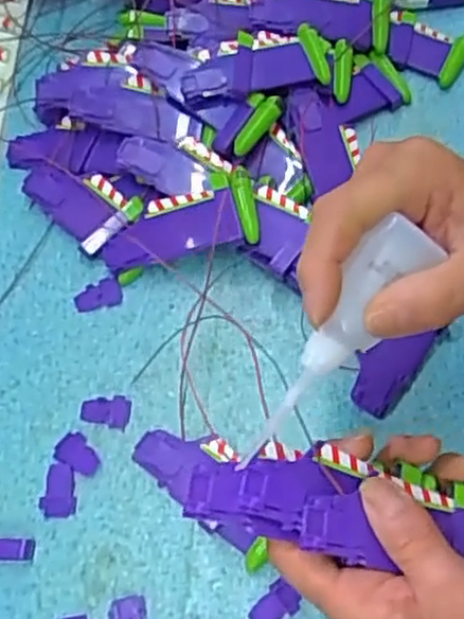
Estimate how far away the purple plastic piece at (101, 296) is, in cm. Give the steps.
Edge pixels: (74, 305), (122, 287)
True span ≈ 2.9 cm
Span in the image = √((122 − 74)² + (305 − 287)²) = 51 px
Focal length ≈ 730 px
Depth = focal length × true span ÷ span in the image = 730 × 2.9 ÷ 51 = 41.5 cm
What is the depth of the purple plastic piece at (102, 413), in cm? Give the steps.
Edge pixels: (79, 414), (131, 413)
True span ≈ 2.8 cm
Span in the image = √((131 − 79)² + (414 − 413)²) = 52 px
Depth = focal length × true span ÷ span in the image = 730 × 2.8 ÷ 52 = 39.3 cm
